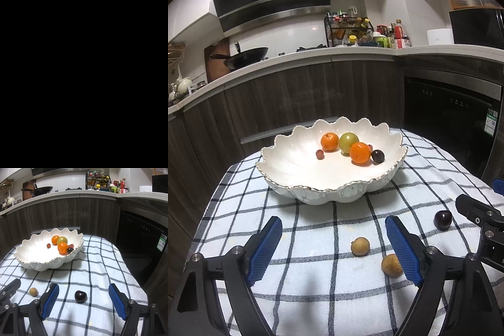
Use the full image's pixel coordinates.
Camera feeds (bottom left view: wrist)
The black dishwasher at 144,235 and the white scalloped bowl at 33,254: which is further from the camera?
The black dishwasher.
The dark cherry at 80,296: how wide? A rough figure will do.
27 millimetres.
